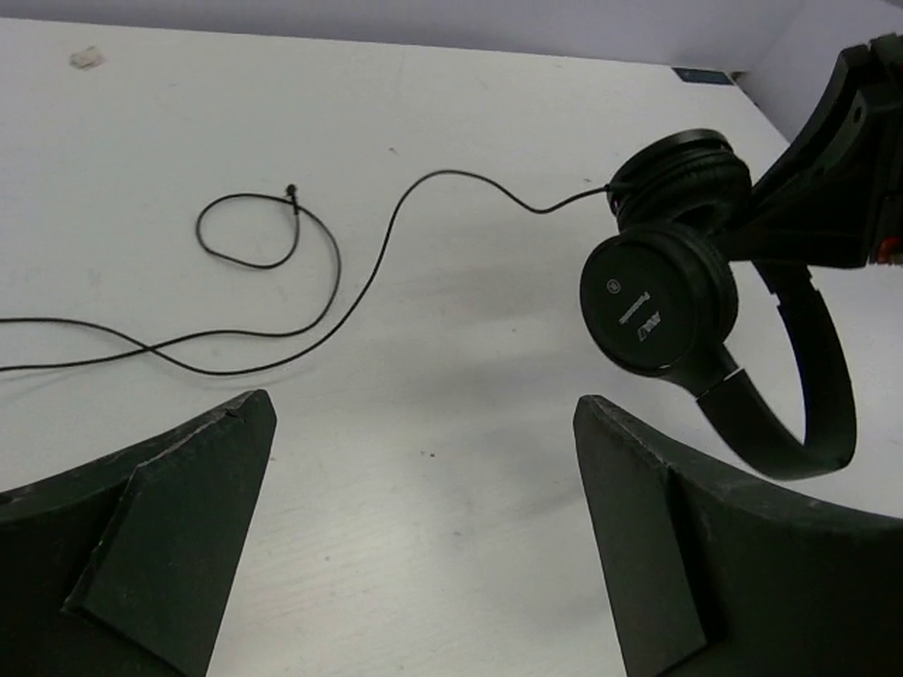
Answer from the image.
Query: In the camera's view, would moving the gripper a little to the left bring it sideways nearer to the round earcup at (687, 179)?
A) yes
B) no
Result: B) no
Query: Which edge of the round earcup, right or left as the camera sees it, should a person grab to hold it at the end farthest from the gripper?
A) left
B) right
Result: B) right
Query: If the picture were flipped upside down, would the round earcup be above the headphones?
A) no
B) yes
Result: A) no
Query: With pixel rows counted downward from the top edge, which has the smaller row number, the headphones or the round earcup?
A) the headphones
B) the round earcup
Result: B) the round earcup
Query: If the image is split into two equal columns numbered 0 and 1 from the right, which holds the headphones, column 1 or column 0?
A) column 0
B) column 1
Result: A) column 0
